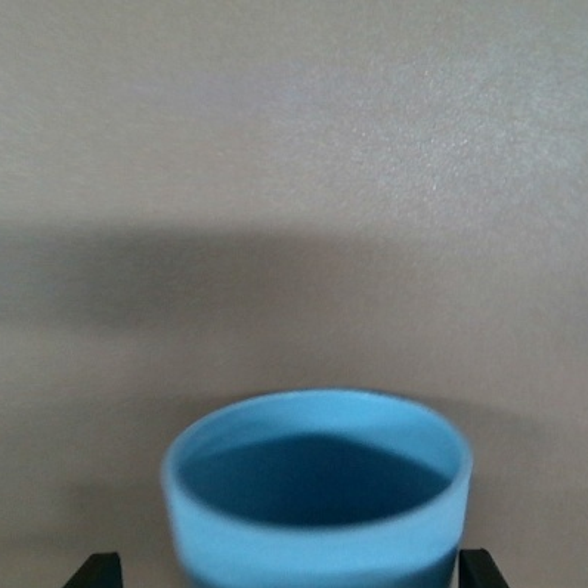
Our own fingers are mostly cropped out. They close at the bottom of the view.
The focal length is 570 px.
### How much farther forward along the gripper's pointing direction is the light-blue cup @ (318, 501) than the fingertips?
25 millimetres.

